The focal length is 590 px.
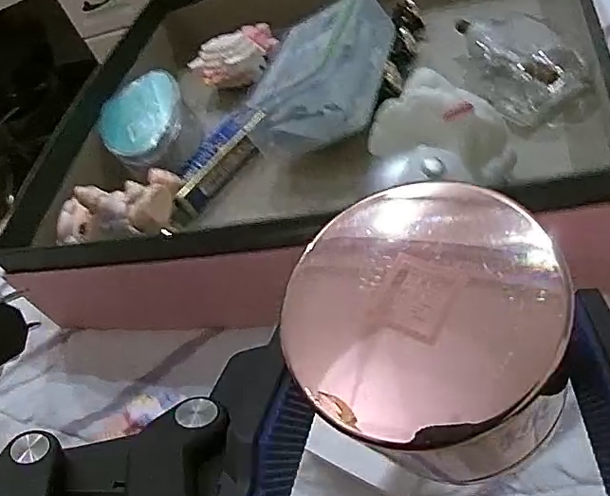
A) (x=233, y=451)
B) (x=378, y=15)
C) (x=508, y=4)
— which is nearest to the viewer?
(x=233, y=451)

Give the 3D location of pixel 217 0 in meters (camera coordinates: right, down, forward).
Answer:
(-0.066, -0.166, 0.378)

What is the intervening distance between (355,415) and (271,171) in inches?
8.58

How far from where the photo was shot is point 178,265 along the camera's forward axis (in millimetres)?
214

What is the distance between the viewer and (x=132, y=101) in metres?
0.323

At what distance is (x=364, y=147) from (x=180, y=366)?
0.131 metres

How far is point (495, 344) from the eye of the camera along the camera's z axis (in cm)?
7.9

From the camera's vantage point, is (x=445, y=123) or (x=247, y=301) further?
(x=247, y=301)

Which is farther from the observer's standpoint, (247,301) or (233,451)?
(247,301)

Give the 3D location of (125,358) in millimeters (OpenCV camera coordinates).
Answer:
(-84, 52, 261)

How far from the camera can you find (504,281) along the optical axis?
0.083 m

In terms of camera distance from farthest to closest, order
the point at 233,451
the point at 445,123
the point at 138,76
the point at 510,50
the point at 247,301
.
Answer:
the point at 138,76, the point at 510,50, the point at 247,301, the point at 445,123, the point at 233,451

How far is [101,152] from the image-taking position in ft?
1.093

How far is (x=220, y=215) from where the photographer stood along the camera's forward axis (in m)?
0.286

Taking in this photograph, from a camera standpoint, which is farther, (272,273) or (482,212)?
(272,273)

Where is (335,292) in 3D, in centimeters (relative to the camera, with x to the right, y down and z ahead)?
(0.5, 0.7, 9.5)

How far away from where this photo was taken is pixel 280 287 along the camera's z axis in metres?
0.211

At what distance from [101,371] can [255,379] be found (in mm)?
195

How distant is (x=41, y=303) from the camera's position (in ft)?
0.901

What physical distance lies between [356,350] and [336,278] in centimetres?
1.3

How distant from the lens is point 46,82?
1846mm

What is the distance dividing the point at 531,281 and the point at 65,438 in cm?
23.5
